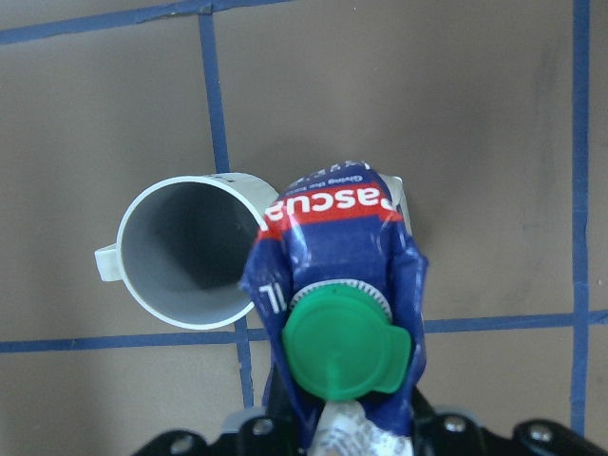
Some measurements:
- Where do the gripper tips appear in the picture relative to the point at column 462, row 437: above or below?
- above
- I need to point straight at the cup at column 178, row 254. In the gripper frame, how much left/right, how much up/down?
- 0.098 m left / 0.029 m up
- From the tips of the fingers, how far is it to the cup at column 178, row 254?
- 0.171 m
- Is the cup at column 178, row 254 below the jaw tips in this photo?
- no
